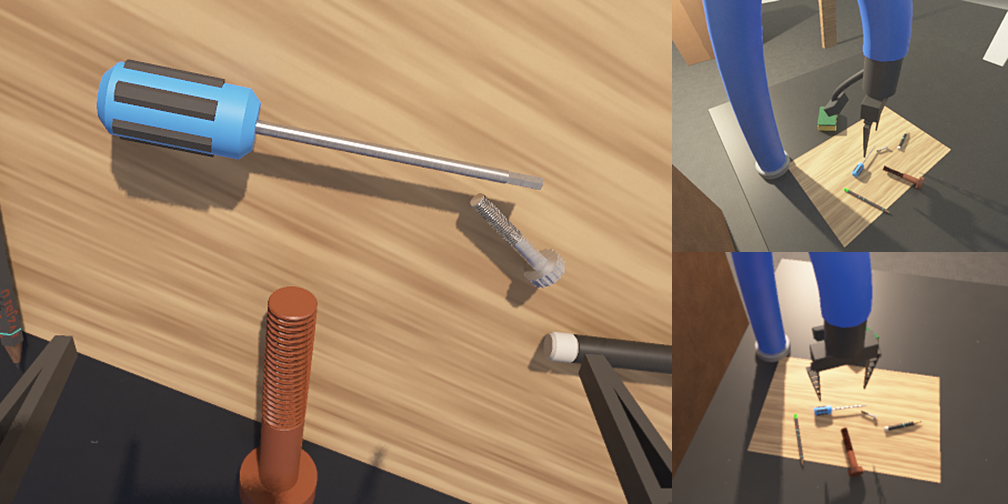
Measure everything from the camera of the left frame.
the bolt at pixel (538, 261) left/right from fingers ... right by 6.3 centimeters
the screwdriver lateral offset from the jaws ... left by 2.5 centimeters
sideways offset of the pen at pixel (612, 351) from fingertips ... right by 9.4 centimeters
the screwdriver along-axis offset from fingertips ... 6.4 centimeters
the pen at pixel (612, 351) distance along gripper axis ... 7.2 centimeters
